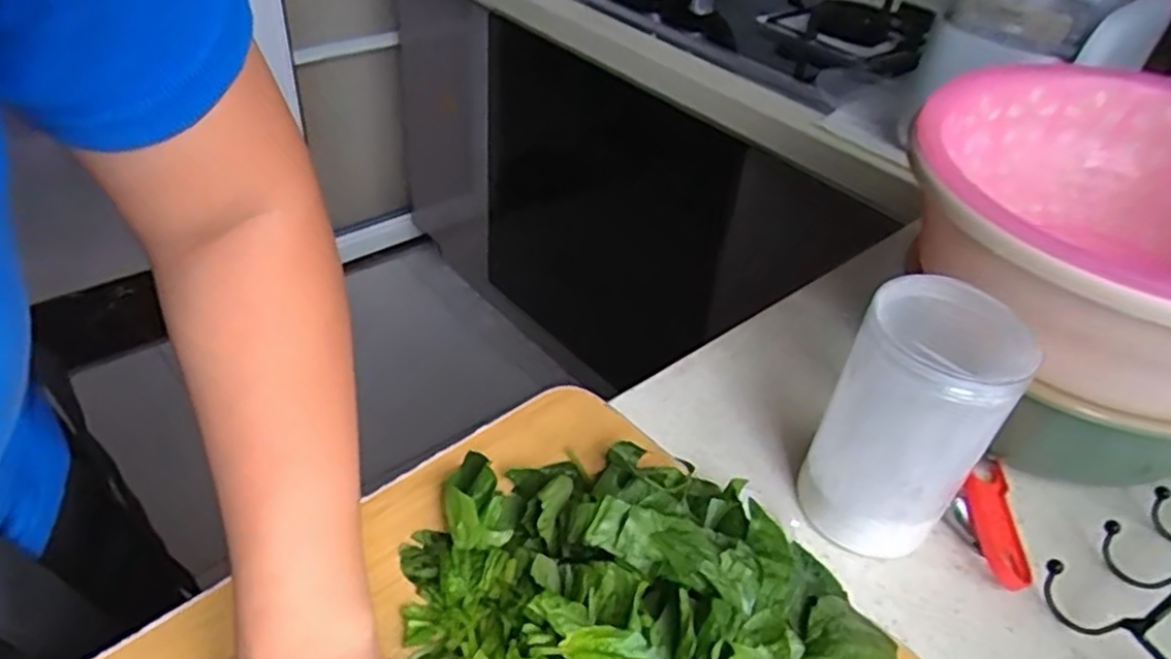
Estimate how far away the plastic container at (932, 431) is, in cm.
44.0
